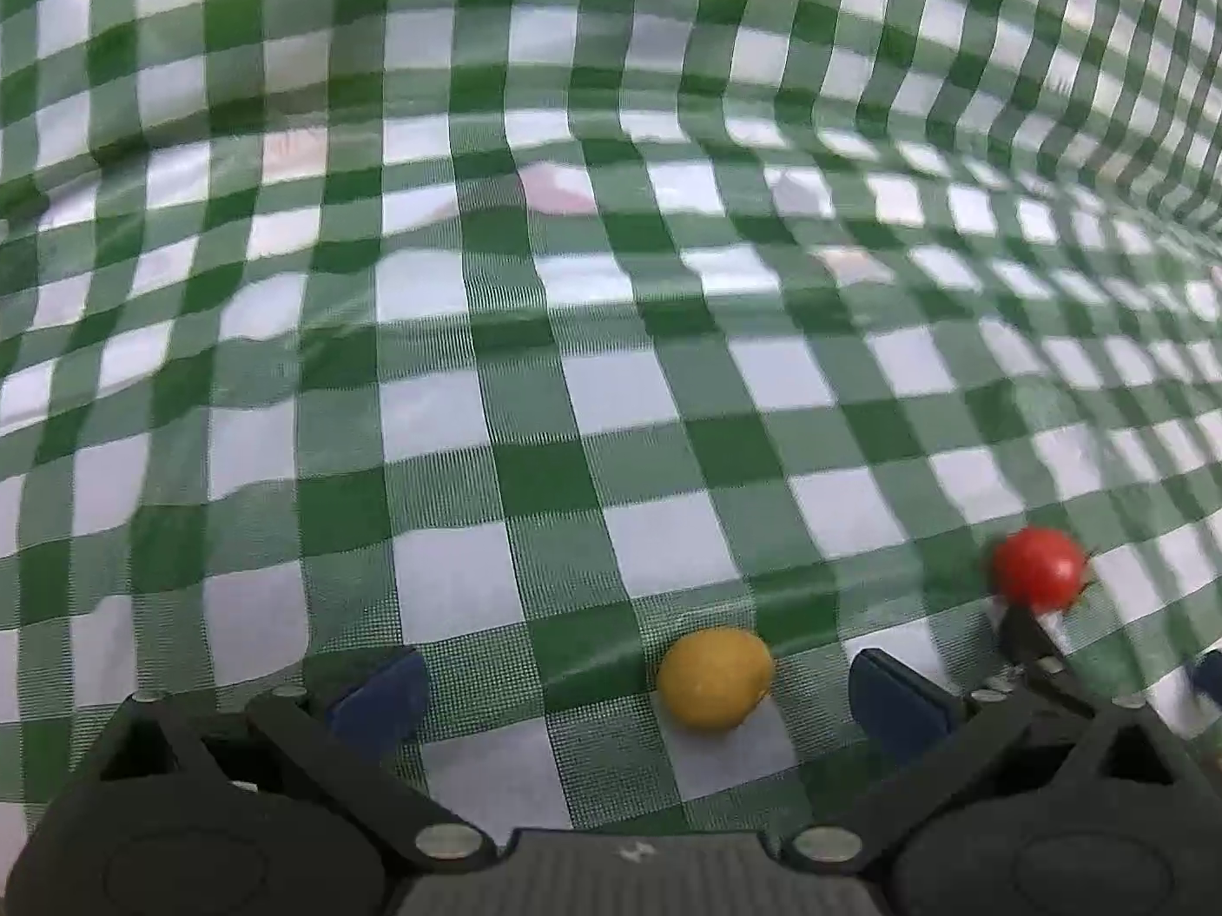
From the camera's view, the space between the small yellow tomato at <714, 676> and the red cherry tomato at <1038, 568> lies on which side of the red cherry tomato at <1038, 568>, right or left?
=> Left
A tool is carried from the small yellow tomato at <714, 676> straight over to the red cherry tomato at <1038, 568>. Does it head left or right in the picture?
=> Right
